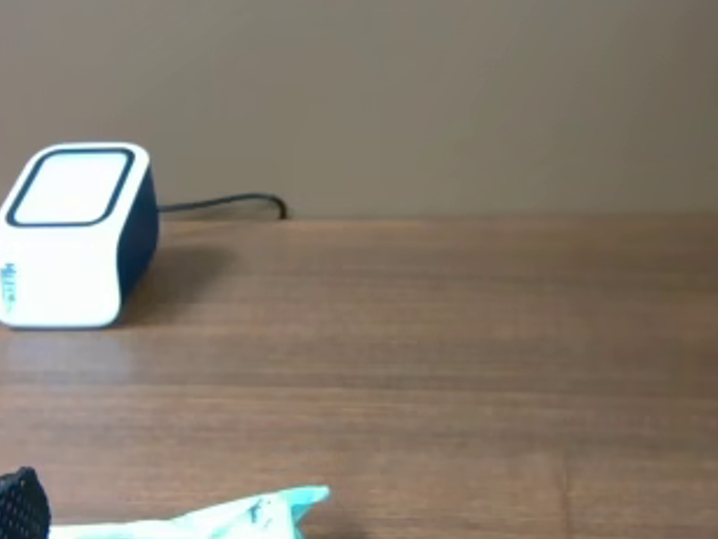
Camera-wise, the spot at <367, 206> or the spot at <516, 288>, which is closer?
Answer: the spot at <516, 288>
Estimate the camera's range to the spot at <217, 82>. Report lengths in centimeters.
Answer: 59.5 centimetres
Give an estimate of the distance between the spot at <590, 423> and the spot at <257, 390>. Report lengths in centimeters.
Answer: 18.3 centimetres
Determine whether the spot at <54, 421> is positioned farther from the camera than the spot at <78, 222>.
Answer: no
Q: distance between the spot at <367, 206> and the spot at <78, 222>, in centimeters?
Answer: 23.4 centimetres
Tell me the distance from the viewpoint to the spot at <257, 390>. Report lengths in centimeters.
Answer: 43.4 centimetres
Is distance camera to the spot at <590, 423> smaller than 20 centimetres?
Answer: no
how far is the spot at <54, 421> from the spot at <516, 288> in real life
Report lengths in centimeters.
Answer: 29.7 centimetres
